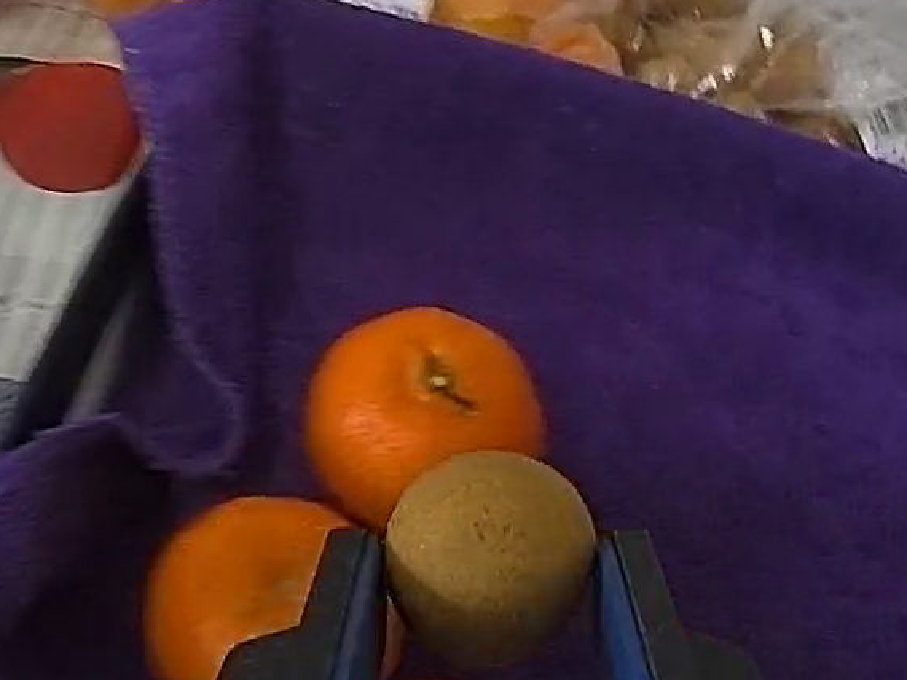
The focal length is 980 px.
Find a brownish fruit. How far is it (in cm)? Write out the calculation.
Location: (488, 556)
Opposite edges: (442, 462), (539, 644)
Apparent size = √((539 − 442)² + (644 − 462)²) = 206 px
Real size ≈ 2.5 cm
Depth = focal length × real size ÷ apparent size = 980 × 2.5 ÷ 206 = 11.9 cm
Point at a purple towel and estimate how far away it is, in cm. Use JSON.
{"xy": [821, 352], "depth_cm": 24.3}
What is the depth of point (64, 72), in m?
0.248
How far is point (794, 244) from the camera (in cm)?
25.4
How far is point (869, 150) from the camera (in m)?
0.271
